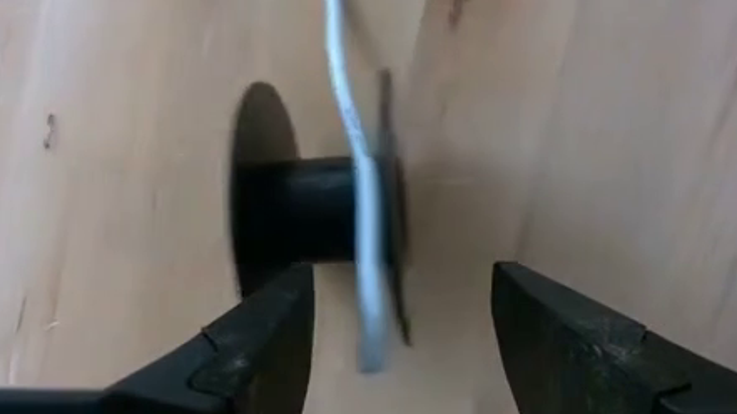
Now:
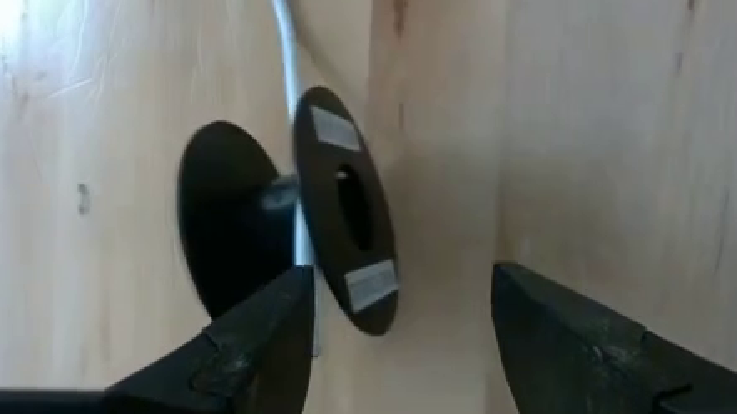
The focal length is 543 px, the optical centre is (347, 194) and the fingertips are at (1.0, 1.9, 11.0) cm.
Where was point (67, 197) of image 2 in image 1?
[31, 127]
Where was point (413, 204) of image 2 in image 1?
[435, 208]
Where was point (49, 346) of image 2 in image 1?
out of view
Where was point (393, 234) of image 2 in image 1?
[410, 237]
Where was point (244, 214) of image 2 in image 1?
[277, 192]
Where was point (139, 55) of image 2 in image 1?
out of view
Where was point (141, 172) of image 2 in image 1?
[129, 114]
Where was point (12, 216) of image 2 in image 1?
out of view
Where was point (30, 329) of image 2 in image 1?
out of view
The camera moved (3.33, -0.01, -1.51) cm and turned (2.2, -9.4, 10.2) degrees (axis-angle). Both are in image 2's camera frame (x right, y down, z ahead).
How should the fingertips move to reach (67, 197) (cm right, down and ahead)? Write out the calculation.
Match in image 1: (31, 127)
Lens distortion: small
With the camera's turn undone = (31, 127) rotated by (-2.2, 9.4, -10.2) degrees = (137, 197)
Disparity in x = 137 - 67 = 70 px
Pixels from centre = 137 - 347 = -210 px
Depth = (focal length * move right - pixels from centre * move ahead) / disparity = (543 * 3.33 - (-210) * (-1.51)) / 70 = (1808.19 - 317.1) / 70 = 1491.09 / 70 = 21.3 cm
Right of the camera = (x - centre x) * depth / focal length = (67 - 347) * 21.3 / 543 = -11.0 cm
Down from the camera = (y - centre y) * depth / focal length = (197 - 194) * 21.3 / 543 = 0.1 cm
Offset = (right, down, depth) - fingertips = (-11.0, 0.1, 21.3) - (1.0, 1.9, 11.0) = (-12.0, -1.8, 10.3) cm
Would the fingertips close on that exact spot? no
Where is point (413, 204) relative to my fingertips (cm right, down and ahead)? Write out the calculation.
Match in image 1: (435, 208)
Lens distortion: small
With the camera's turn undone = (435, 208) rotated by (-2.2, 9.4, -10.2) degrees = (533, 205)
Disparity in x = 533 - 413 = 120 px
Pixels from centre = 533 - 347 = 186 px
Depth = (focal length * move right - pixels from centre * move ahead) / disparity = (543 * 3.33 - 186 * (-1.51)) / 120 = (1808.19 - (-280.86)) / 120 = 2089.05 / 120 = 17.4 cm
Right of the camera = (x - centre x) * depth / focal length = (413 - 347) * 17.4 / 543 = 2.1 cm
Down from the camera = (y - centre y) * depth / focal length = (204 - 194) * 17.4 / 543 = 0.3 cm
Offset = (right, down, depth) - fingertips = (2.1, 0.3, 17.4) - (1.0, 1.9, 11.0) = (1.1, -1.6, 6.4) cm
Would the fingertips close on that exact spot? no
